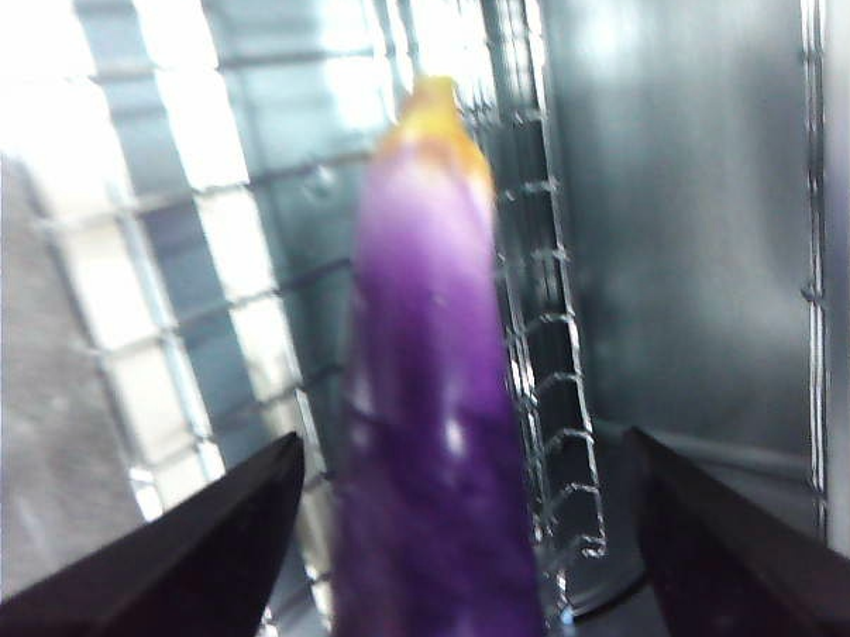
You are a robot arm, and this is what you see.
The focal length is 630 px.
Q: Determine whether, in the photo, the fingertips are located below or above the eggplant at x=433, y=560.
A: above
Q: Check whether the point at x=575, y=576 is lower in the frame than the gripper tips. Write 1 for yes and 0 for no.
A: 1
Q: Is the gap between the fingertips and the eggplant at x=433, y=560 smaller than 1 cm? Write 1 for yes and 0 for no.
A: 0
